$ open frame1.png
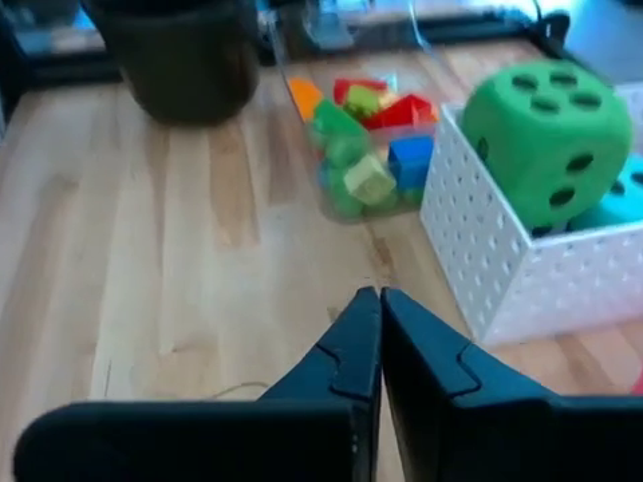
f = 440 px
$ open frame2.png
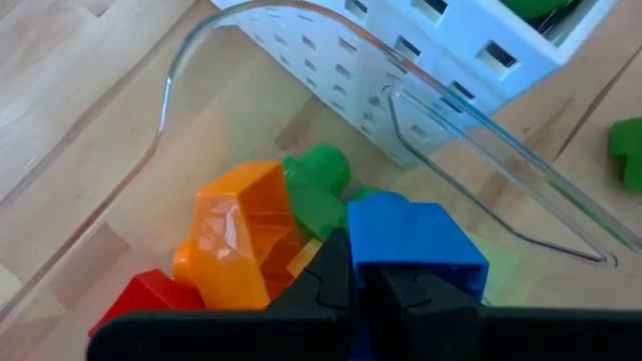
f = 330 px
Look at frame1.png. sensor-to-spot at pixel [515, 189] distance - 10.1 inches
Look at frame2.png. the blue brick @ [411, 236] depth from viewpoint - 3.4 inches
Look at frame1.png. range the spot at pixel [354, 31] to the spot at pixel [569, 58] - 12.5 inches
